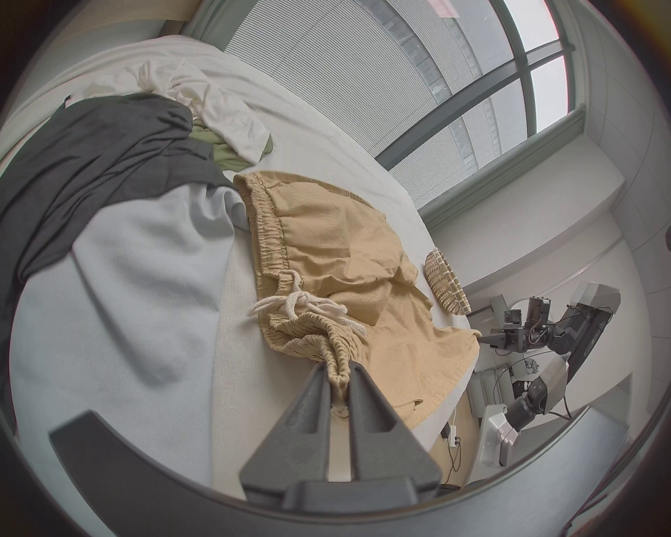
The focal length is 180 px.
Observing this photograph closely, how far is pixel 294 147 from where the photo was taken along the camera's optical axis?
366 millimetres

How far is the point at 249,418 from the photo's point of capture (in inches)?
4.38

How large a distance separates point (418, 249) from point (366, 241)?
45.9 cm

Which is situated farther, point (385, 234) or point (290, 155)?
point (385, 234)

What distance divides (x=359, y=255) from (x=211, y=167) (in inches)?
9.29

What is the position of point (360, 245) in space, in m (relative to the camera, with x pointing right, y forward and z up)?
(0.046, 0.327, 0.043)

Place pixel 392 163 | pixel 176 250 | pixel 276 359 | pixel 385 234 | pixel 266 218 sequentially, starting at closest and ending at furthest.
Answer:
1. pixel 176 250
2. pixel 276 359
3. pixel 266 218
4. pixel 385 234
5. pixel 392 163

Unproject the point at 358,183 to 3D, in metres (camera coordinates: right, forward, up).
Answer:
(0.076, 0.545, 0.276)

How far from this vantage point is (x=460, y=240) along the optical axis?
1.762m

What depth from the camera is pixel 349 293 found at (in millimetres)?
237

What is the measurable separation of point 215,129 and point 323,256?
0.795ft

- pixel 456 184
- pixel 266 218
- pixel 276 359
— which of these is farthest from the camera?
pixel 456 184

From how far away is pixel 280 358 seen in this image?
0.158 meters

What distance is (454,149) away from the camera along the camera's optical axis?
1.191m

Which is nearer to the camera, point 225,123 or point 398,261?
point 225,123

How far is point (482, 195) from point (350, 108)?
1.612m

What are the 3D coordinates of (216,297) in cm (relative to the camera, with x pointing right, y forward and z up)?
(-10.2, 14.0, -2.5)

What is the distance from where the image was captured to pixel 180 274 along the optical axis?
0.115m

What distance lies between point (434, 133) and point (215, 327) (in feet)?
5.397

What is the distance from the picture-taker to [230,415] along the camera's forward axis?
0.103 meters

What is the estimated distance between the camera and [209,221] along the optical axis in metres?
0.148

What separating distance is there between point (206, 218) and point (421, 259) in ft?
2.304

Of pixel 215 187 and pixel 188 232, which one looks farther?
pixel 215 187
